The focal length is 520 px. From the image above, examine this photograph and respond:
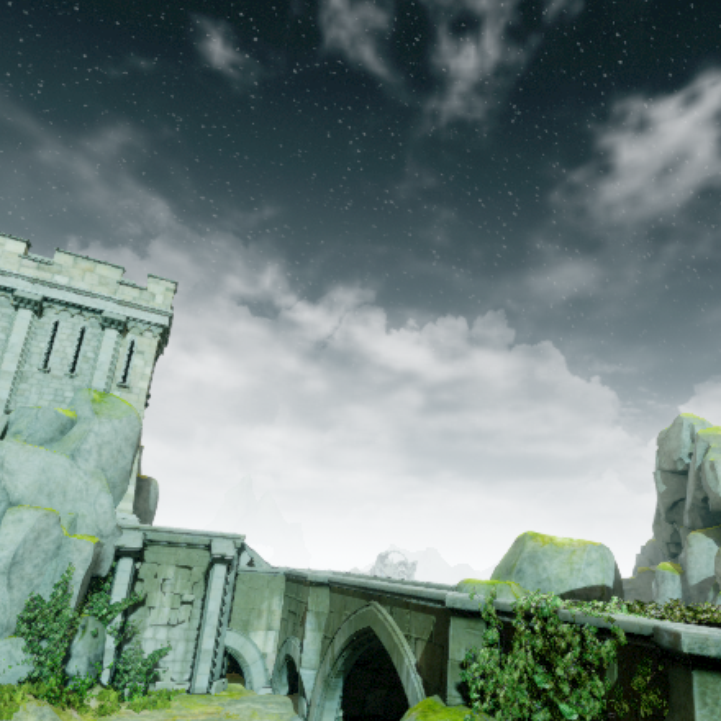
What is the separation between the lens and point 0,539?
669 inches

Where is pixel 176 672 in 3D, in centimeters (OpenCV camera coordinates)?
(-710, 1221, 1957)

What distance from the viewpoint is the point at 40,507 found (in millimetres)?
18187

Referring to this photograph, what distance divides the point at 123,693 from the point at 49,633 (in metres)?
4.11

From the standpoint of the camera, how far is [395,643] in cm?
1214

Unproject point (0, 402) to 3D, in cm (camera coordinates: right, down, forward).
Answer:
(-1358, 179, 2090)

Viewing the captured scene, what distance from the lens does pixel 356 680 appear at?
53.0 feet

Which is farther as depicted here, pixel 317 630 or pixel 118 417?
pixel 118 417

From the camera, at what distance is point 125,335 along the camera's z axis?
77.8ft

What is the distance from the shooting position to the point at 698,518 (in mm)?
38384

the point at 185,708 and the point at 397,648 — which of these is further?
the point at 185,708

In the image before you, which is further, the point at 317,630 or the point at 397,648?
the point at 317,630

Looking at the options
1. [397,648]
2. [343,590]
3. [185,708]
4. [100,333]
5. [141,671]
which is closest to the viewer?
[397,648]

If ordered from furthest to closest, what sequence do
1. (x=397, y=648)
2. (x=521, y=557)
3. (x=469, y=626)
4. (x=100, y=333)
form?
(x=100, y=333), (x=521, y=557), (x=397, y=648), (x=469, y=626)

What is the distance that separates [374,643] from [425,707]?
214 inches

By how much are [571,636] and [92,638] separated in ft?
58.0

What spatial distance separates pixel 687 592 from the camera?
36.1 m

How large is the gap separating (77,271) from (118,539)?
1148cm

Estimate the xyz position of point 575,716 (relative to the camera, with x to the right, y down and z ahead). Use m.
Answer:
(3.14, 5.19, 6.85)

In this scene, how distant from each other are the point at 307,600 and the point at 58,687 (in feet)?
27.0

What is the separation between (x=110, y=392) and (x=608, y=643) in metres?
21.3

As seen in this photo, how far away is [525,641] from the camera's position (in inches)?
331

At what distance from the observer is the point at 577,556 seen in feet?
41.9
